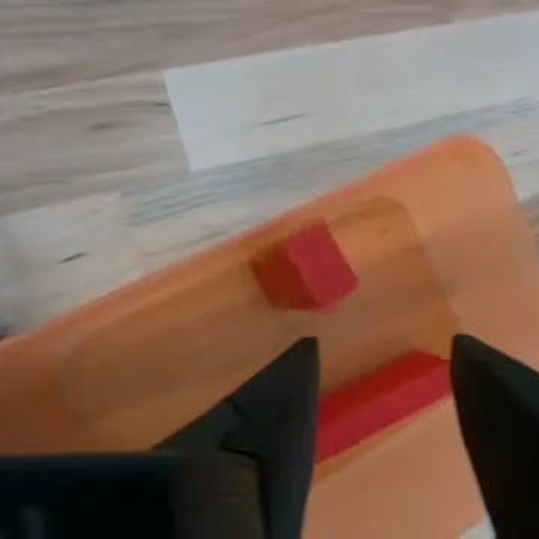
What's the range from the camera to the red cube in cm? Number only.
17.8
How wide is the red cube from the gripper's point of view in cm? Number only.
3.0
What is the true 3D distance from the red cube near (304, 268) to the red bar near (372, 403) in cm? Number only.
6.5
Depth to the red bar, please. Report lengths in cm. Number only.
20.1
